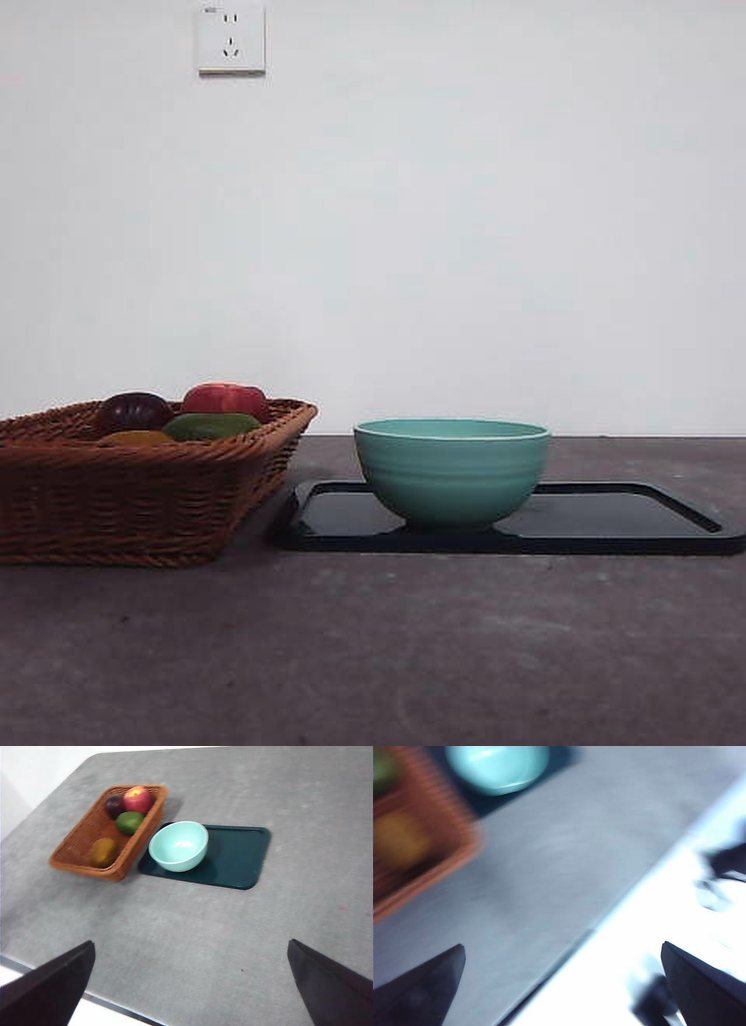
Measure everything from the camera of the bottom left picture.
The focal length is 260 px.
the plate at (x=239, y=857) depth (from camera) (mm):
539
the plate at (x=239, y=857) left-right relation to gripper:
right
